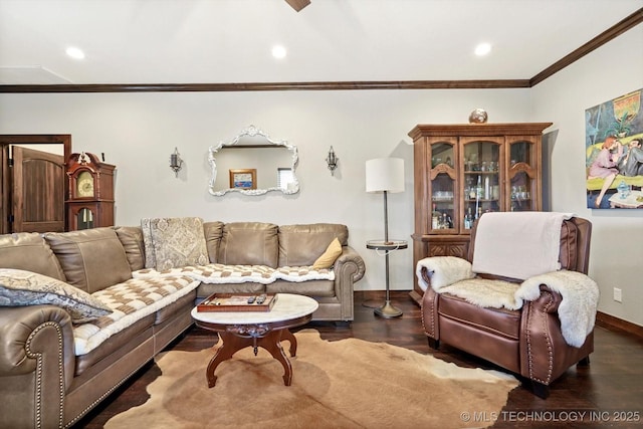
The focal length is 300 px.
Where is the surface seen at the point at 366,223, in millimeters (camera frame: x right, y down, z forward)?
(553, 112, 3742)

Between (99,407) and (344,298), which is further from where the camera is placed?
(344,298)

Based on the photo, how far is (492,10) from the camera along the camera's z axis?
2.37m

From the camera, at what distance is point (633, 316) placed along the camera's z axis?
2.53m

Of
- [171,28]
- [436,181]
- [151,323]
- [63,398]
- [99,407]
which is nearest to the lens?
[63,398]

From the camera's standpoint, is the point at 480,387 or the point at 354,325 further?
the point at 354,325

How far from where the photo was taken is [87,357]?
150cm

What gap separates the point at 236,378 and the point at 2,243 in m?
1.58

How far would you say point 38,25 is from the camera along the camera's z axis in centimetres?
249

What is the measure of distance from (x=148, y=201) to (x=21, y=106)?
1.87 metres

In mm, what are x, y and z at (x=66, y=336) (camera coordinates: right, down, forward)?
(-1174, 560, 1395)

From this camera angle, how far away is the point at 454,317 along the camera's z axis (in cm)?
211

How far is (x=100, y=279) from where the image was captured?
235 cm

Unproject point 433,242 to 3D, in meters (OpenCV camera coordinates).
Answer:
(1.22, 0.31, 3.29)

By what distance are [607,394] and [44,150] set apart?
6808mm

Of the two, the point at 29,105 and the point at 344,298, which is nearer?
the point at 344,298

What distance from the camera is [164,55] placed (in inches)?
118

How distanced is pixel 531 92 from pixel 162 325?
4.70 m

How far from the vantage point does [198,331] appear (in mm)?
2732

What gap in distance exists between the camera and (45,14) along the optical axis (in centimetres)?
235

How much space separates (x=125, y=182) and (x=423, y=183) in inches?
141

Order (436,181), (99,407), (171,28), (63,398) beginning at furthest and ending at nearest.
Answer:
(436,181)
(171,28)
(99,407)
(63,398)

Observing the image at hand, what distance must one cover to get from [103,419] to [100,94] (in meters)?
3.68
